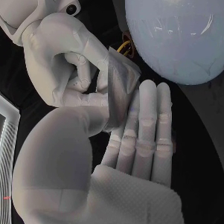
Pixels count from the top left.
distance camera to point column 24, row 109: 1.129 metres
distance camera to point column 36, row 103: 1.064 metres
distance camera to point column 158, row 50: 0.109 metres
